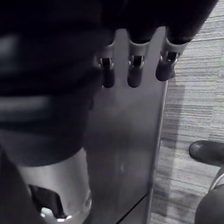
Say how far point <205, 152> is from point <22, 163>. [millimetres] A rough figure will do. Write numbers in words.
five hundred sixty-one millimetres
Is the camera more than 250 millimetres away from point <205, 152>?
yes
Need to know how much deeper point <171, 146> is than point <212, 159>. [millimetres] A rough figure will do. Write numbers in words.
eighty millimetres
